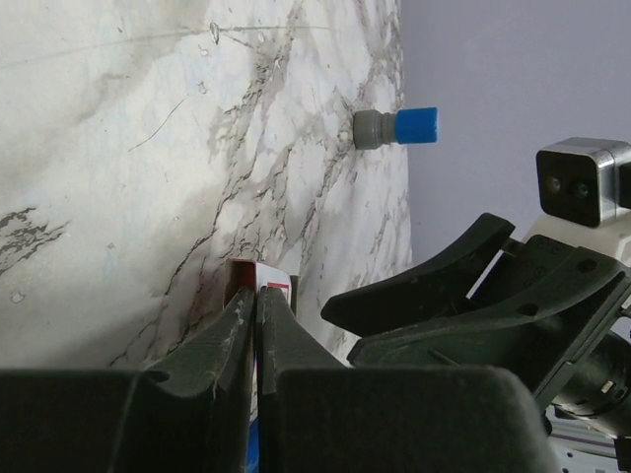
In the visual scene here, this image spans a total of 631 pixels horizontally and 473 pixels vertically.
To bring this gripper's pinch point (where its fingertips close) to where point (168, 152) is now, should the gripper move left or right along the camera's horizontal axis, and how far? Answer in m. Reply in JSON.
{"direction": "left", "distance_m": 0.030}

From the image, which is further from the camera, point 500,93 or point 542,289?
point 500,93

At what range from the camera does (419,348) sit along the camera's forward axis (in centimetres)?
19.3

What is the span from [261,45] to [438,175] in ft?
1.675

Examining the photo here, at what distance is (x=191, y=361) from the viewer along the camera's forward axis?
0.080 m

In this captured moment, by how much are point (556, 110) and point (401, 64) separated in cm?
21.4

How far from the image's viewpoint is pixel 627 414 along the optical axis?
9.83 inches

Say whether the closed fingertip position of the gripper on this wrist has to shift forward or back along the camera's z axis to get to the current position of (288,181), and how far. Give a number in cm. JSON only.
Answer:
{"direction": "forward", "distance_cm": 8.7}

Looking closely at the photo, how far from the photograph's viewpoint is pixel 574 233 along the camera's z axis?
0.787 ft

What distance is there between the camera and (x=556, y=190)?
0.816 ft

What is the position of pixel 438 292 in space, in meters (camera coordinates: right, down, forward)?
(0.069, 0.031, 0.246)

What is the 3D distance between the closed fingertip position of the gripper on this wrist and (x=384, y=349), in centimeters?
7.1

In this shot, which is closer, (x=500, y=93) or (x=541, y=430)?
(x=541, y=430)

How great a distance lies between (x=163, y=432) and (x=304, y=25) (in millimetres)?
255

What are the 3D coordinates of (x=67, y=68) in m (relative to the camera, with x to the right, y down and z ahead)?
(-0.063, -0.043, 0.103)

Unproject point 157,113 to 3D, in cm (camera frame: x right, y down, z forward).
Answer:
(-5.2, -4.0, 13.5)

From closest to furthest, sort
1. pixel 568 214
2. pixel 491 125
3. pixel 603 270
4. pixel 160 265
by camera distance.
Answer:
1. pixel 160 265
2. pixel 603 270
3. pixel 568 214
4. pixel 491 125

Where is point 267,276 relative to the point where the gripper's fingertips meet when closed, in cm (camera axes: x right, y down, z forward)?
(0.1, -0.5, 1.5)

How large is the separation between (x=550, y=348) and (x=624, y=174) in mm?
96

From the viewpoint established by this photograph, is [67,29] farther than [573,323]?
No

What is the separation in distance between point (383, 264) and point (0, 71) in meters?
0.424

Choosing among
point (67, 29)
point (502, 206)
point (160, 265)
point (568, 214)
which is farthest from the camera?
point (502, 206)

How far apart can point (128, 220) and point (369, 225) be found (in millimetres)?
310

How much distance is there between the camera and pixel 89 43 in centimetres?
11.0

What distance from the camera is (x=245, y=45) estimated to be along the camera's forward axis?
187 mm

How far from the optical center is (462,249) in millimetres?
254

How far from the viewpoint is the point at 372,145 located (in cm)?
36.0
